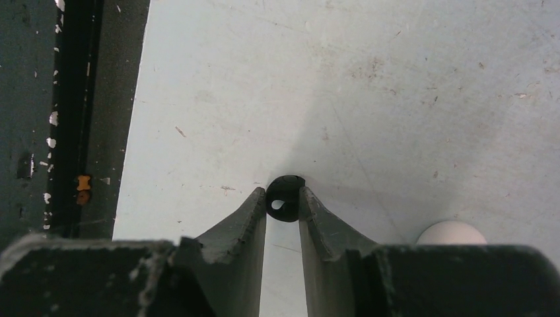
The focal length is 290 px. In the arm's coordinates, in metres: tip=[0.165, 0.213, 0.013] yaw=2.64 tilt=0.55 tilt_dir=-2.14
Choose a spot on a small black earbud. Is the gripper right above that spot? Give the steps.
Small black earbud: at (285, 193)
Going straight down, the gripper lands at: (280, 189)
Gap right in the image ≈ 0.002 m
Gap up in the image ≈ -0.002 m
Image right, in the arm's axes = (cos(yaw), sin(yaw)) = (cos(2.64), sin(2.64)) = (-0.877, 0.481)
Image up, in the arm's axes = (-sin(yaw), cos(yaw)) = (-0.481, -0.877)
Move = gap right × image right + gap up × image up = 0.002 × (-0.877, 0.481) + (-0.002) × (-0.481, -0.877) = (-0.001, 0.003) m
Target = tip + move = (0.165, 0.213) + (-0.001, 0.003) = (0.164, 0.216) m
Length of the move = √((-0.001)² + 0.003²) = 0.003 m
Lined up (within 0.02 m)? 0.003 < 0.02, so yes
